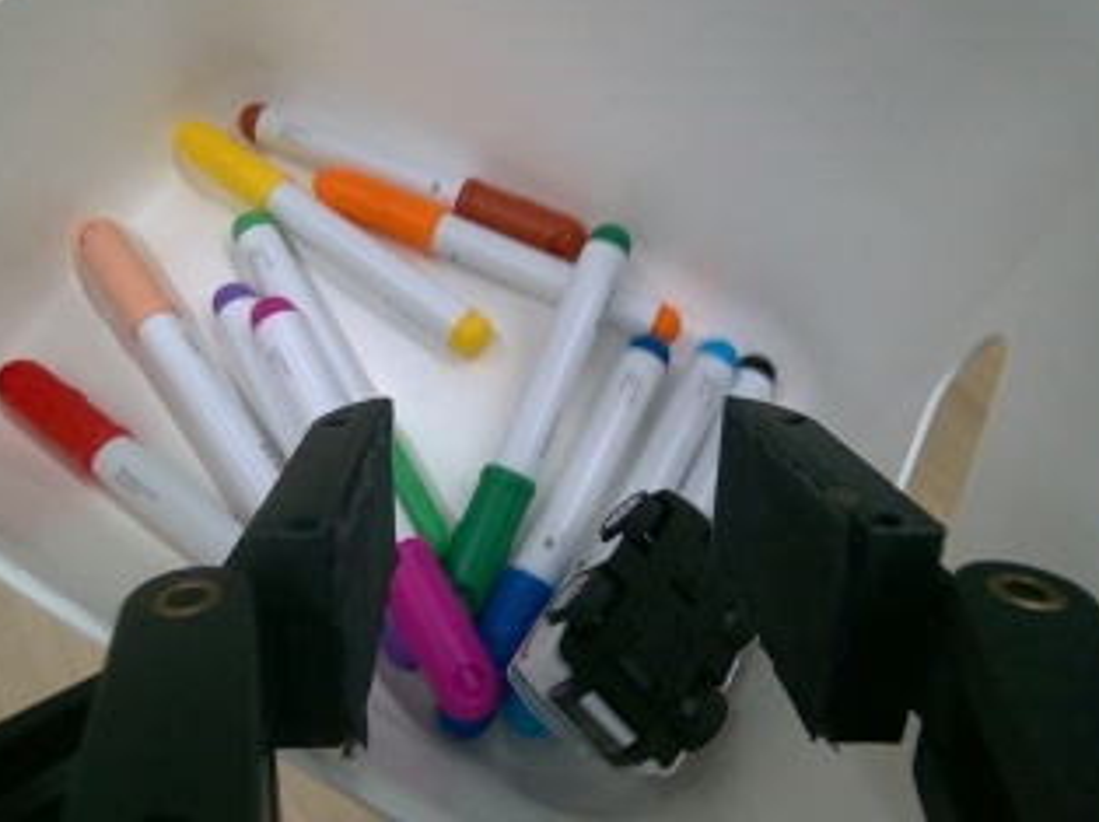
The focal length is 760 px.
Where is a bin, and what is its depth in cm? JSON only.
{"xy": [897, 162], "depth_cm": 18.9}
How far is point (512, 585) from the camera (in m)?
0.22
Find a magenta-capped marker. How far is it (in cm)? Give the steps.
Pixel: (435, 620)
Endpoints: (407, 648), (466, 617)
Span in the image = sqrt((466 - 407)**2 + (648 - 617)**2) = 67 px
Physical span ~ 1.8 cm
Depth = focal length * physical span / span in the image = 760 * 1.8 / 67 = 20.4 cm
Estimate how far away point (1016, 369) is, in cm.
14.5
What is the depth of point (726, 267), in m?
0.25
